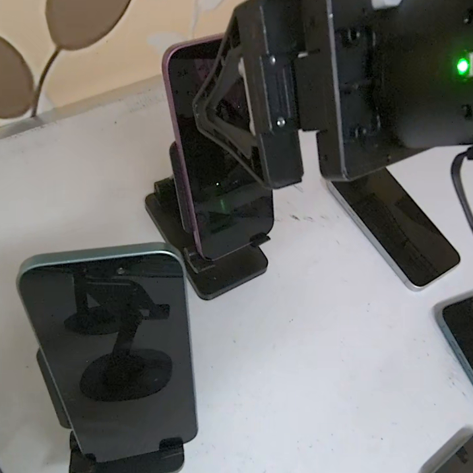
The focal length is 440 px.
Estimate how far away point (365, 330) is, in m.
0.389
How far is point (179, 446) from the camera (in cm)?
29.8
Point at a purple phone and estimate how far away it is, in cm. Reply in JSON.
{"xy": [225, 200], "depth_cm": 33.7}
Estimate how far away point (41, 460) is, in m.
0.298
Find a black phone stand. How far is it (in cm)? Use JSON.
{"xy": [212, 275], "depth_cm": 38.0}
